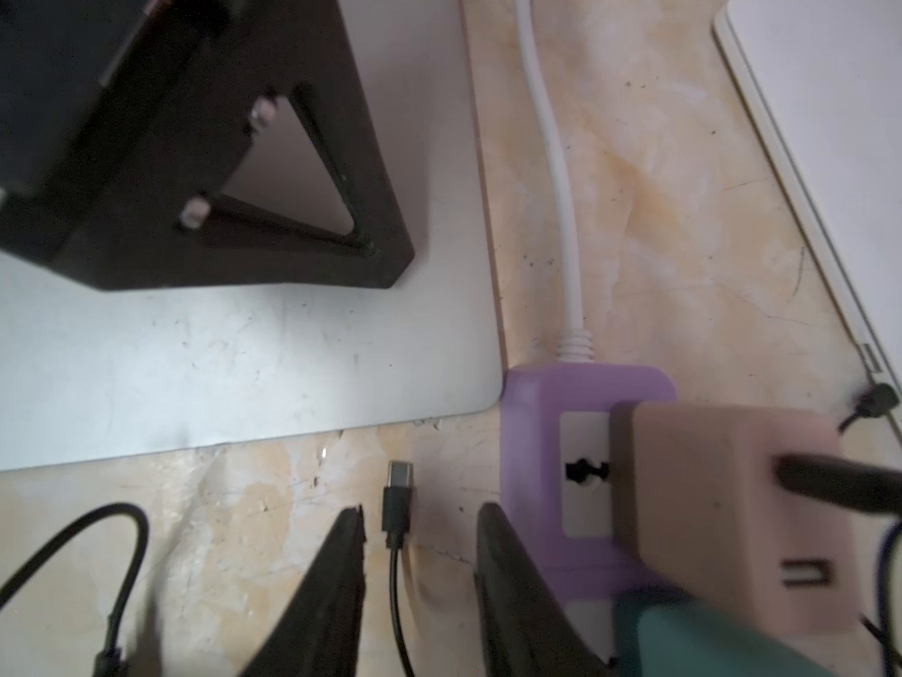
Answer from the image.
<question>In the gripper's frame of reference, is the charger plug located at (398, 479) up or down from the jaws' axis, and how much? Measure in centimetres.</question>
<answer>Move 2.2 centimetres down.</answer>
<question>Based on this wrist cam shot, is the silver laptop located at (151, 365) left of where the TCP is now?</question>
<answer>Yes.</answer>
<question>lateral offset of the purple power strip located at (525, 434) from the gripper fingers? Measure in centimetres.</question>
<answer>Roughly 3.4 centimetres to the right.</answer>
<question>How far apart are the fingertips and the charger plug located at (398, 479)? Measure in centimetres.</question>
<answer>4.5 centimetres from the fingertips.</answer>
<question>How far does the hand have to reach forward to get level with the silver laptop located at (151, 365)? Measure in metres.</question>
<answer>About 0.043 metres, forward only.</answer>
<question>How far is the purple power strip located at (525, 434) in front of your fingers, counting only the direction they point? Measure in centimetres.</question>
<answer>Approx. 3.6 centimetres.</answer>
